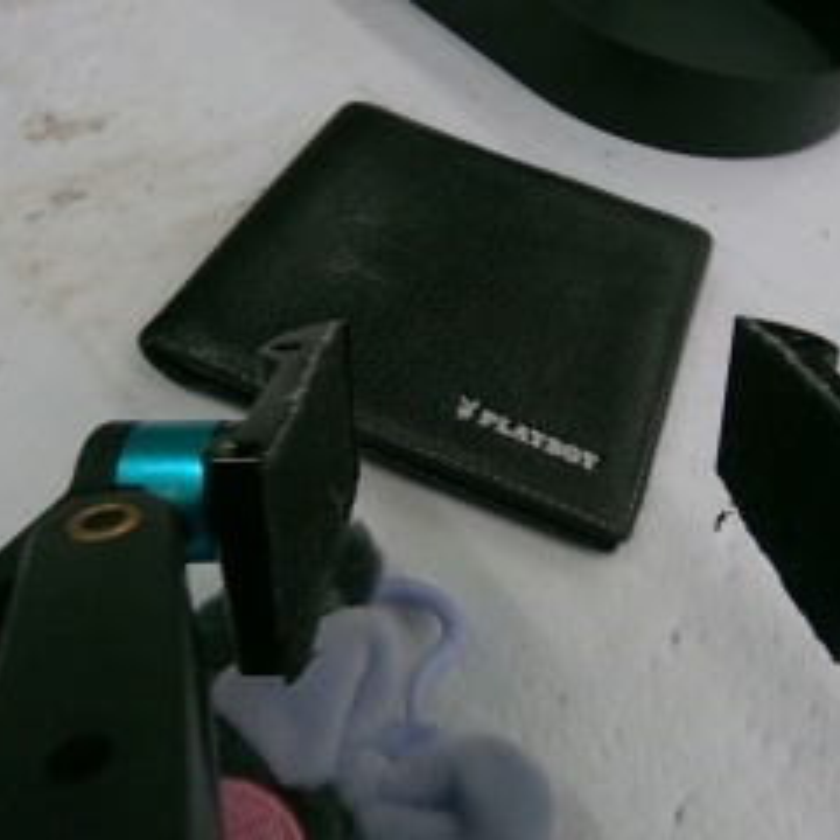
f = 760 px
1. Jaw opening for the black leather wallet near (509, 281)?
4.4 in
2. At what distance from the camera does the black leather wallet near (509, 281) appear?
7.4 in
